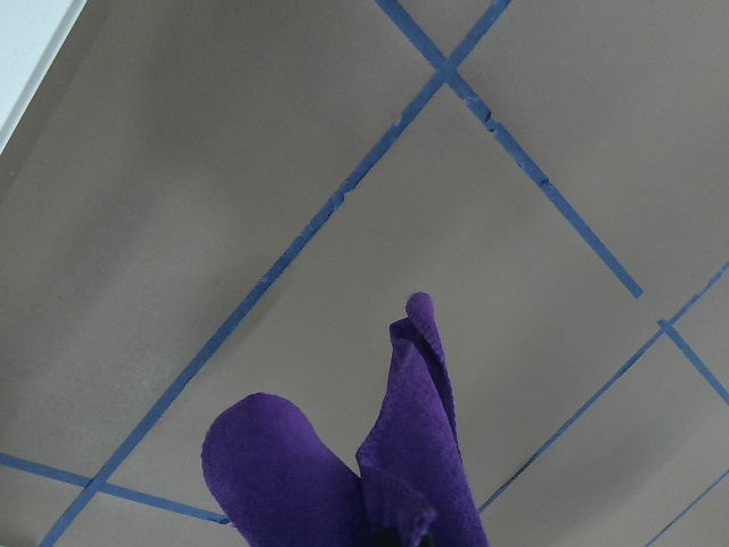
Q1. What's the depth to the surface at (x=104, y=489)? A rough figure will do.
A1. ~41 cm

Q2. i need the depth for the surface at (x=330, y=470)
A rough figure will do.
A2. ~11 cm

Q3. Taking the surface at (x=417, y=18) as the closer one, how much farther is the surface at (x=399, y=189)? A rough figure will do.
A3. ~5 cm

Q4. Measure the surface at (x=417, y=18) to the surface at (x=330, y=470), straight line. A rough figure will do.
A4. ~29 cm

